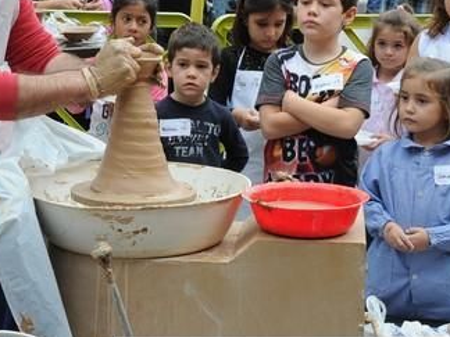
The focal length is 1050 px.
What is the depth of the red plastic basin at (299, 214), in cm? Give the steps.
Endpoints: (245, 194), (365, 202)
Actual size ≈ 30.3 cm
Size in pixels = sqrt((365 - 245)^2 + (202 - 194)^2) = 120 px
Depth = focal length * actual size / size in pixels = 1050 * 30.3 / 120 = 265.1 cm
